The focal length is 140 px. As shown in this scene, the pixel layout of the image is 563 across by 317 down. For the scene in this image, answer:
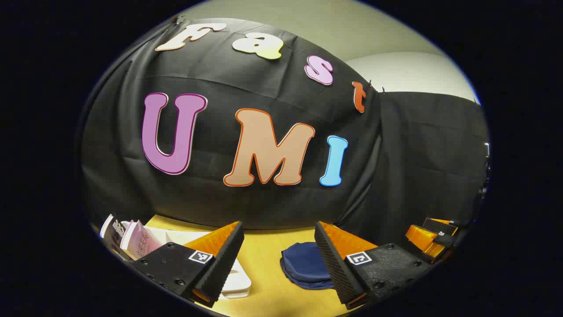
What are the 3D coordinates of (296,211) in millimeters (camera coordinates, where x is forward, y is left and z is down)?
(649, -71, 284)

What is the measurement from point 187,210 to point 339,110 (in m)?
0.91

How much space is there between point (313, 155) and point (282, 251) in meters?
0.51

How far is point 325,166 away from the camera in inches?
25.64

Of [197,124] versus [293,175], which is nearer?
[197,124]

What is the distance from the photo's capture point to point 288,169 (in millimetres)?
571

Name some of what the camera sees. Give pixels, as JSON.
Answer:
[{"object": "bookshelf", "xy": [235, 281]}]

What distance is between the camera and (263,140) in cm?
50.6

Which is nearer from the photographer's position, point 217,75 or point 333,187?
point 217,75

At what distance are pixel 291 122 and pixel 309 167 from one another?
9.23 inches

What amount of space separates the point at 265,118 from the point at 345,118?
434 millimetres

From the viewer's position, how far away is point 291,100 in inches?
21.06

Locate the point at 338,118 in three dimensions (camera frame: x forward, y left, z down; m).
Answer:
(0.636, -0.281, -0.241)

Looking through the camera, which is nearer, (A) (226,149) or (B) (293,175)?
(A) (226,149)

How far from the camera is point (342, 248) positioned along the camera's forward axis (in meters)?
0.08

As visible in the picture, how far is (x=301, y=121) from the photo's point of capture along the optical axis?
56.4cm

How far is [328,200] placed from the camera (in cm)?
70.0

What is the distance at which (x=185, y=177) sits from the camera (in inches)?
17.27
